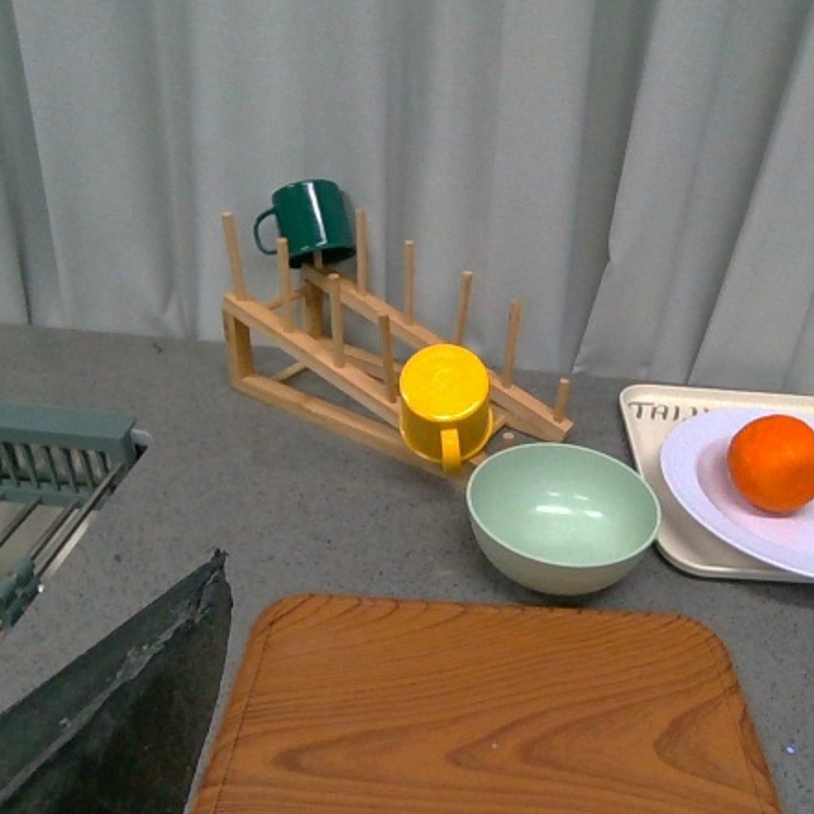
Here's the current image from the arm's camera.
forward end effector travel left to the wooden board located at (485, 740) (inches): 7.7
Image vertical correction to aim the fingers at the wooden board located at (485, 740): down
